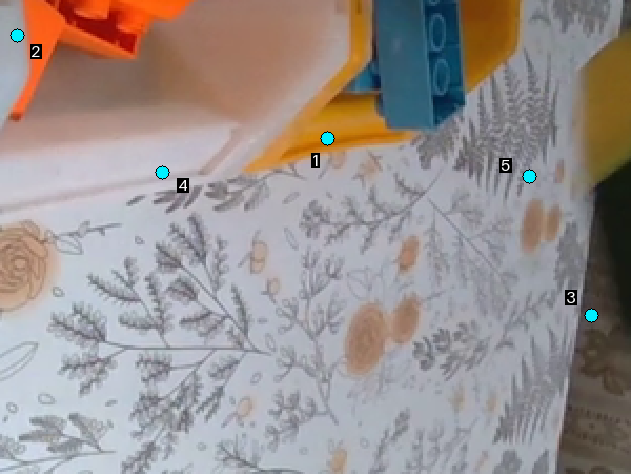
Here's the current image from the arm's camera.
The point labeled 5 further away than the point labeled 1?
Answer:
Yes
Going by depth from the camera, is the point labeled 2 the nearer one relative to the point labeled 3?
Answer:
Yes
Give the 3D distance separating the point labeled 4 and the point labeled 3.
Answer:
About 60.8 cm
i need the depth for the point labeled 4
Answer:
About 23.2 cm
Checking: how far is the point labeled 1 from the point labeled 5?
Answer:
About 30.4 cm
